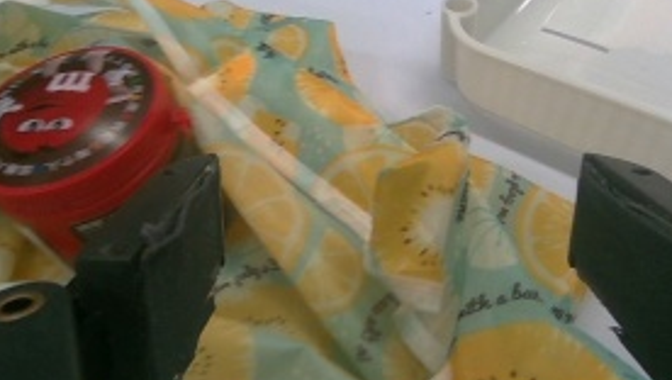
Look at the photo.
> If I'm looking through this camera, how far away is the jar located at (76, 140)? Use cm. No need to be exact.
Approx. 16 cm
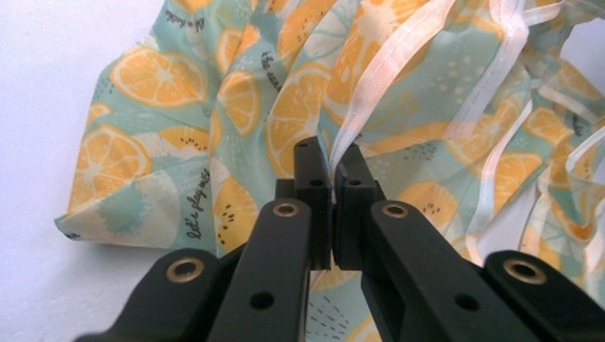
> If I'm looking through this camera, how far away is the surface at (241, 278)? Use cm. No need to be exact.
Approx. 6 cm
